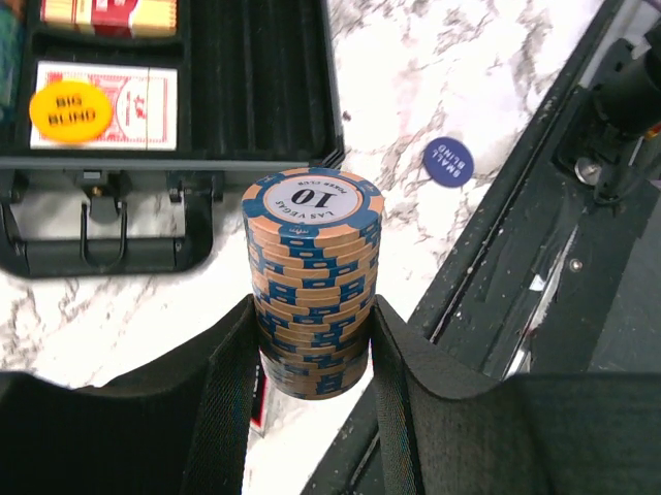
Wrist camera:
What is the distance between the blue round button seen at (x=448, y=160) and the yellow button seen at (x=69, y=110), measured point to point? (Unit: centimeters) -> 29.4 centimeters.
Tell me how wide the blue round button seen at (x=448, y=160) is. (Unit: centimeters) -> 4.8 centimeters.
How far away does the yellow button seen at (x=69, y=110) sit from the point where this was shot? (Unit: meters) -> 0.268 meters.
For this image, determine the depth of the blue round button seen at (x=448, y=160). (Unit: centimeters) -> 35.9 centimeters.
